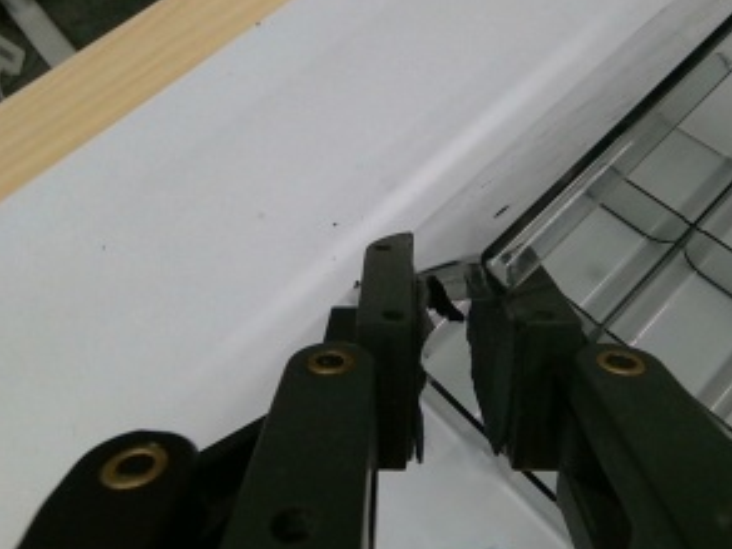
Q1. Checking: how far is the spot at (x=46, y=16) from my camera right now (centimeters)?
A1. 134.6 cm from the camera.

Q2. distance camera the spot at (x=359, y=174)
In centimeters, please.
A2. 27.2 cm from the camera.

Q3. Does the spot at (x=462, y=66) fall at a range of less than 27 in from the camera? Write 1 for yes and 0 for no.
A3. 1

